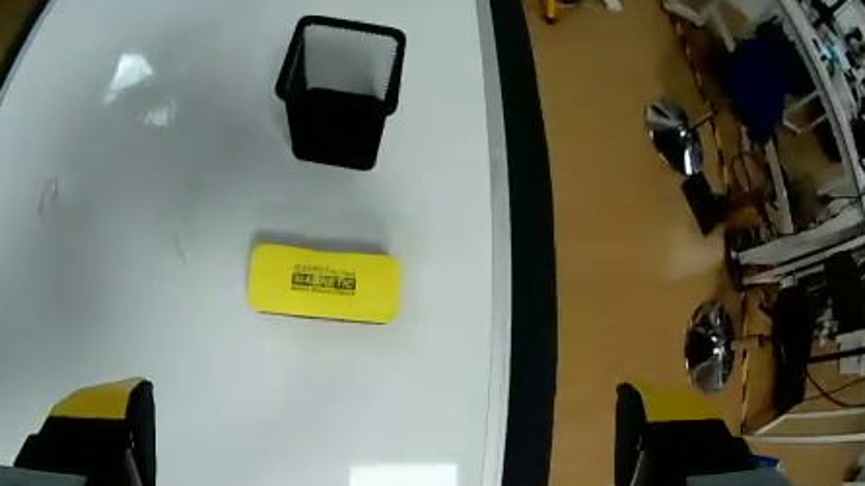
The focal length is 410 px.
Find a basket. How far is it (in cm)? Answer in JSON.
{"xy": [339, 86], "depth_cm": 34.0}
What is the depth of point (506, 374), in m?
0.307
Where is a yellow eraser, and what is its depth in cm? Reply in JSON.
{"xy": [294, 280], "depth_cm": 28.4}
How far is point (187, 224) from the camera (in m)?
0.312
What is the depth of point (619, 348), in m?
1.139
